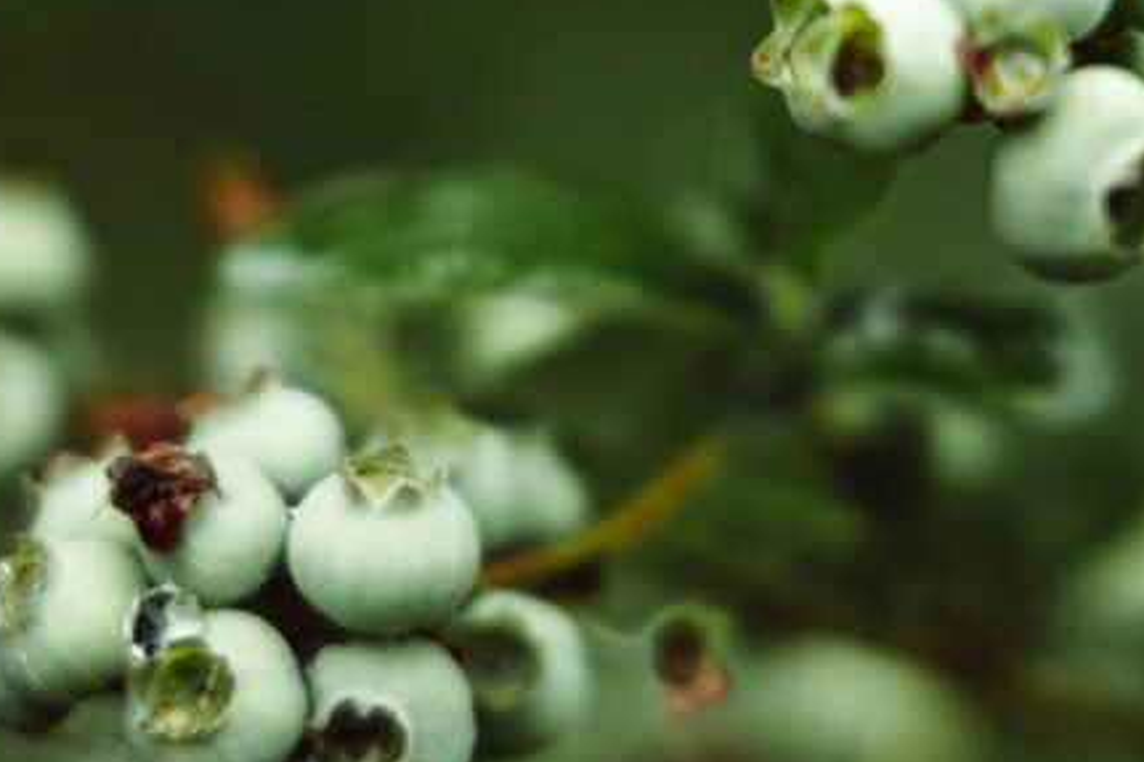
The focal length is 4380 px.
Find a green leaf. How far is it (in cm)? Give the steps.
Pixel: (473, 248)
Edges: (240, 242), (707, 264)
Size in the image = sqrt((707 - 240)**2 + (264 - 242)**2) = 468 px
Real size ~ 2.7 cm
Distance = focal length * real size / size in the image = 4380 * 2.7 / 468 = 25.3 cm
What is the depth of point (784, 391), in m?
0.263
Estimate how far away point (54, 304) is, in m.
0.291
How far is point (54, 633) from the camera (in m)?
0.218
